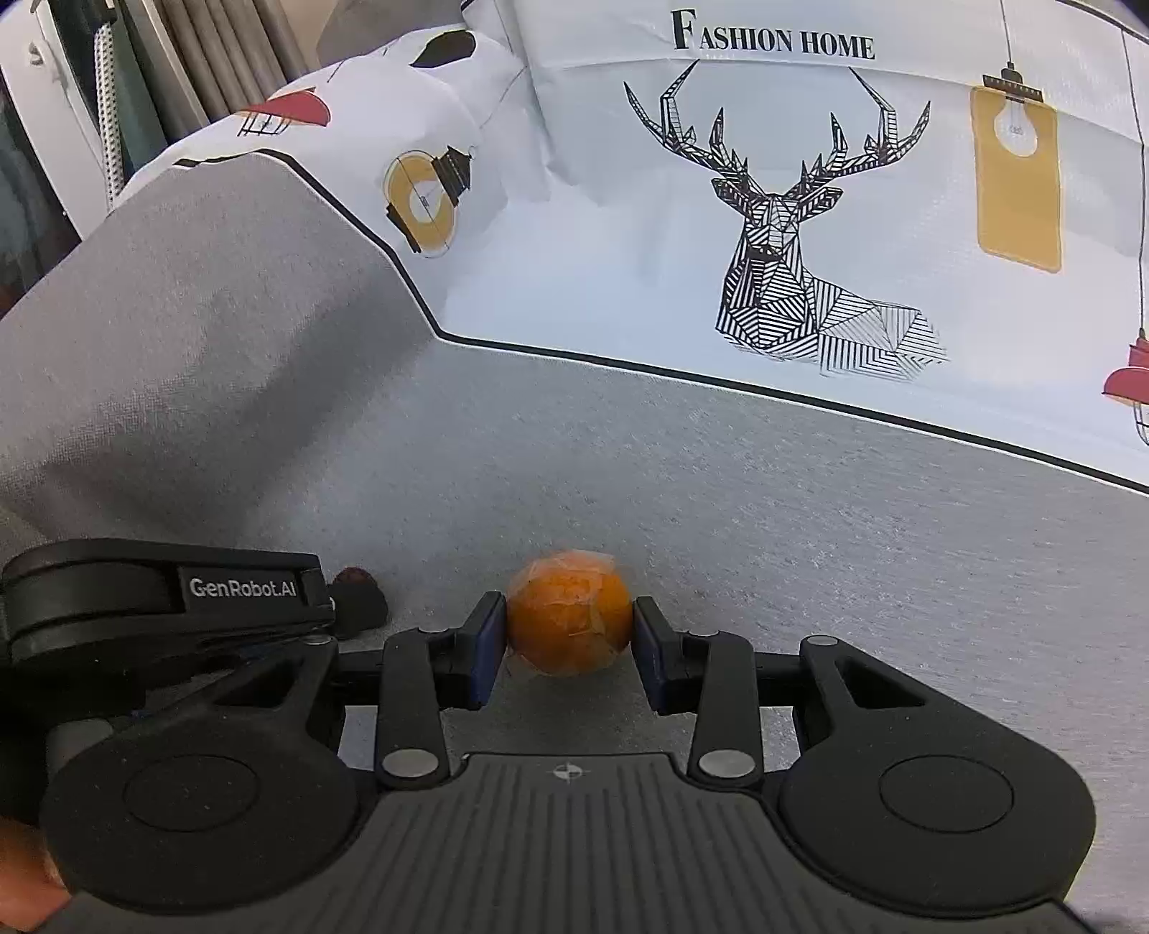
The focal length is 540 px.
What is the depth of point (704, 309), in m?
0.270
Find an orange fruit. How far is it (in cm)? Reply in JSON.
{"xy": [568, 604], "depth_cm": 12.5}
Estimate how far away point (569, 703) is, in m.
0.172
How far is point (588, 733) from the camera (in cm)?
16.5
